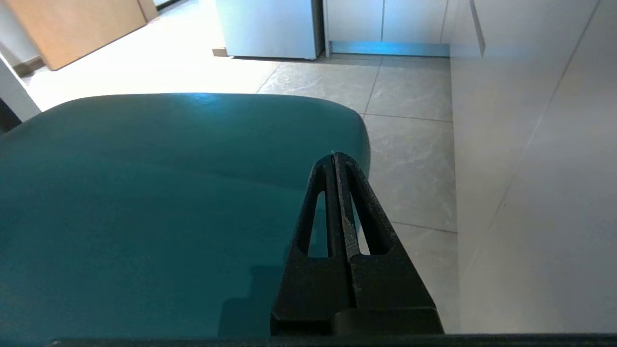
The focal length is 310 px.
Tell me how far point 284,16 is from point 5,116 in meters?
1.482

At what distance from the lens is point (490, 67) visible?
68.8 cm

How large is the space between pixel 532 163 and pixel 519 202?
57 millimetres

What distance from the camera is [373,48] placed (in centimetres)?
184.0

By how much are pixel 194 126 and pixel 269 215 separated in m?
0.149

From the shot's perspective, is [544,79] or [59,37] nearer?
[544,79]

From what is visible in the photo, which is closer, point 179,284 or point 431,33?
point 179,284

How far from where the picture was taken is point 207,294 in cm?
18.9

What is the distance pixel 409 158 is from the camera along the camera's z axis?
1182mm

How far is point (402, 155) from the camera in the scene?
3.922 feet

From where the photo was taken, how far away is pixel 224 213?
0.745 feet

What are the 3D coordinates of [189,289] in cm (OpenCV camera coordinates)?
(-7.5, 7.2, 19.3)

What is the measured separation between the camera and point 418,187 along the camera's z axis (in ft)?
3.485

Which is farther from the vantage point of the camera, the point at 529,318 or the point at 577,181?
the point at 529,318

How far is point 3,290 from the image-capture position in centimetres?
20.9

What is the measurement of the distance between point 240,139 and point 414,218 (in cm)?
80.6

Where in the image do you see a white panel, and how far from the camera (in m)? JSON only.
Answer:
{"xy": [529, 168], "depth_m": 0.386}

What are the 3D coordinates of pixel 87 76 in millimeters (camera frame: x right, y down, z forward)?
(-1492, -660, 2046)
